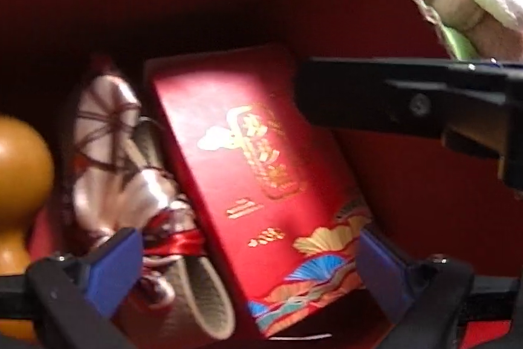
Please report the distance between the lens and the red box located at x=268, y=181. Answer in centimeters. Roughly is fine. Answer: 20 centimeters
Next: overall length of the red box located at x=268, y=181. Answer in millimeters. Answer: 128 millimeters
